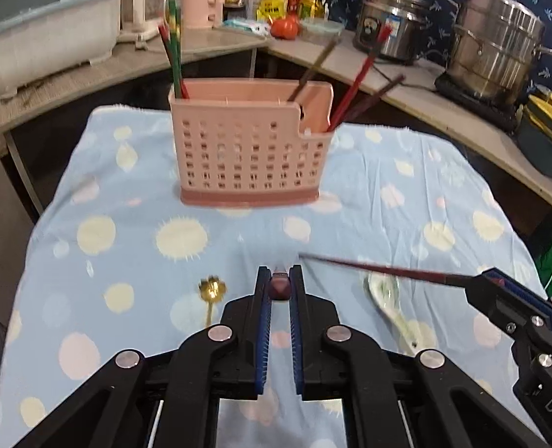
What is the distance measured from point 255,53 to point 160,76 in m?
0.302

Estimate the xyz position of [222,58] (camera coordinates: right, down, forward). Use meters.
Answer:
(-0.178, -0.535, 0.867)

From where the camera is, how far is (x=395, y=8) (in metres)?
0.747

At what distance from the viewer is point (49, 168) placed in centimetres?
76.2

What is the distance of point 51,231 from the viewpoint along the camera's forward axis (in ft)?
1.021

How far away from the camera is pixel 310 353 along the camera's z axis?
0.257 feet

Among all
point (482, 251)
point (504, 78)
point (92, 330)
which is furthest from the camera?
point (504, 78)

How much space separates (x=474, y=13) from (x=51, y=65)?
1.074 metres

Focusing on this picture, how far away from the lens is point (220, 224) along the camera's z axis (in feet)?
1.198

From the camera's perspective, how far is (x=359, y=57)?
0.872 m

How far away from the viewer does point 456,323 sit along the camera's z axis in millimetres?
295

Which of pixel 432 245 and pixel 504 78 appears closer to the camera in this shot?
pixel 432 245

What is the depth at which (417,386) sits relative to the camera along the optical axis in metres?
0.064

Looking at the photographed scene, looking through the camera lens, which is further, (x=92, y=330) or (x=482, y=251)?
(x=482, y=251)

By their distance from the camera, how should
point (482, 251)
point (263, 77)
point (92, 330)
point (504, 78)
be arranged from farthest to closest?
point (263, 77), point (504, 78), point (482, 251), point (92, 330)

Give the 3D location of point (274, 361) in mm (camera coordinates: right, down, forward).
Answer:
(-2, 129, 262)

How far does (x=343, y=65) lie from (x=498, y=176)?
0.545m

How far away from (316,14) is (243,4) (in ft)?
1.003

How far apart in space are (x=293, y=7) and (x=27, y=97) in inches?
40.67

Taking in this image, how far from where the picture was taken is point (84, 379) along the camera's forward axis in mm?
212

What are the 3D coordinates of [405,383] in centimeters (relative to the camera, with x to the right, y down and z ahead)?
(3.4, 4.4, 6.8)

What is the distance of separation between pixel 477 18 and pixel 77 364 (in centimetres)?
104.3

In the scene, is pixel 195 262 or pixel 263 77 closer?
pixel 195 262
